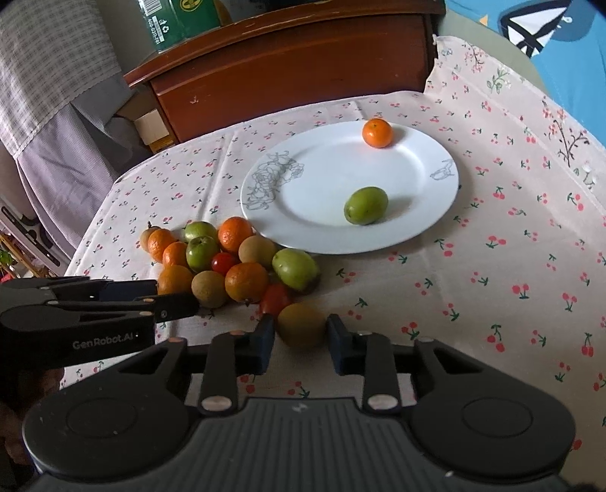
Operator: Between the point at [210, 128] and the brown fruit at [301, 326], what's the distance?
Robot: 0.406 metres.
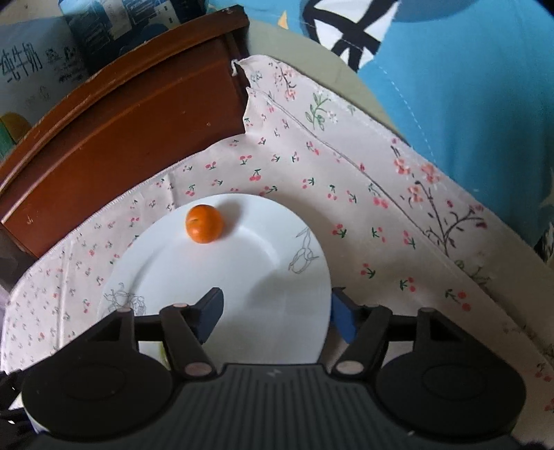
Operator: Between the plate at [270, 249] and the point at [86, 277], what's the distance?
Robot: 0.234 metres.
